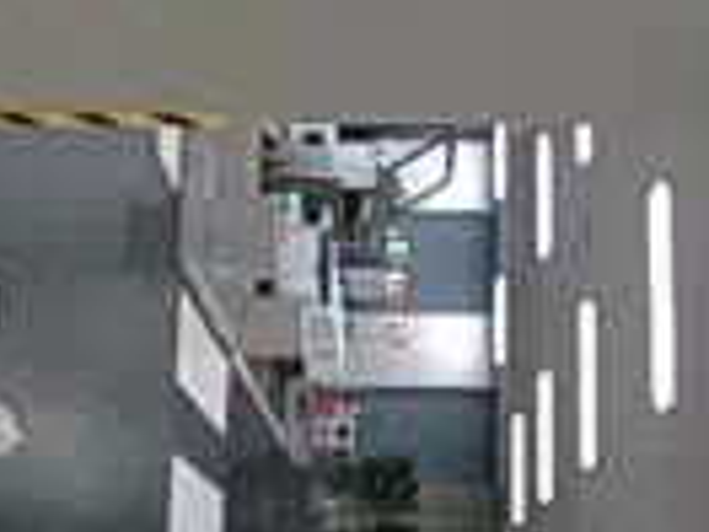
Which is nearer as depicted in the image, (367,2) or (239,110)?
(367,2)

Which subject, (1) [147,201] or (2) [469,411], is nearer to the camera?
(1) [147,201]

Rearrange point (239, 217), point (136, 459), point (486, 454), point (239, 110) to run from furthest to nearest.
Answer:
point (486, 454)
point (239, 217)
point (136, 459)
point (239, 110)

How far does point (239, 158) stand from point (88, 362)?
297.5 centimetres

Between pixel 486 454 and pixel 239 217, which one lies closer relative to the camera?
pixel 239 217

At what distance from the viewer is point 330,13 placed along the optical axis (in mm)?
2325

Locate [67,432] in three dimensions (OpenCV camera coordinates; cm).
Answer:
(-108.6, 63.3, 437.9)

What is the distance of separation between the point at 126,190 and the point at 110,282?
0.524 meters

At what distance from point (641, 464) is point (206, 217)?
2948mm

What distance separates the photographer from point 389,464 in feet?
44.914

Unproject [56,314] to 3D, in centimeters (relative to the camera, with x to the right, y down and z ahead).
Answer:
(-107.9, 18.2, 424.9)

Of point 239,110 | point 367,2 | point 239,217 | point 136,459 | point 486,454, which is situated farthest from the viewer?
point 486,454

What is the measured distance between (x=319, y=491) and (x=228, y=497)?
5483 mm

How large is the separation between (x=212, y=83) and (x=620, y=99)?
35.48 inches

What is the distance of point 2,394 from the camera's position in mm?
3662

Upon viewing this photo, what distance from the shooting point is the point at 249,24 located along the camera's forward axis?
2.375 m

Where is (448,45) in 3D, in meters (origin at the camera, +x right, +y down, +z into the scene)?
(0.191, -0.441, 2.438)

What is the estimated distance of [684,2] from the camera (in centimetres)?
226.0

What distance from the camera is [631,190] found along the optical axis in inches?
295.16

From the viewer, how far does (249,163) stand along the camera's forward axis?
299.13 inches

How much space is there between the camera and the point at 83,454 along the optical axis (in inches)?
181.20

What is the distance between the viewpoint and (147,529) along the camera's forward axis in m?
5.704

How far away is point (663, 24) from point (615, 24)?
9.2 cm
